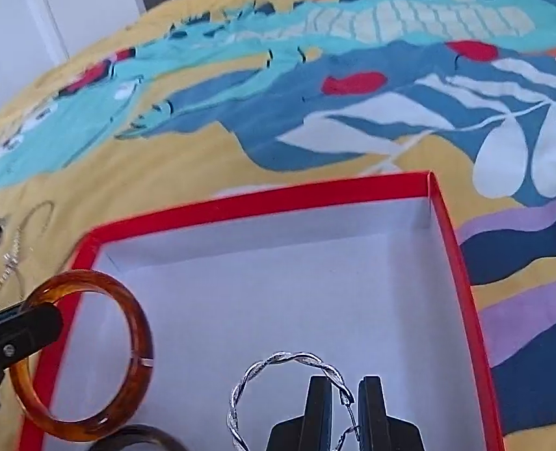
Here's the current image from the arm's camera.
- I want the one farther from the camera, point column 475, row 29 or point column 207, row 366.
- Point column 475, row 29.
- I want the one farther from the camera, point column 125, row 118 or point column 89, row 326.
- Point column 125, row 118.
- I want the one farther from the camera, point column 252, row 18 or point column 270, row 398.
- Point column 252, row 18.
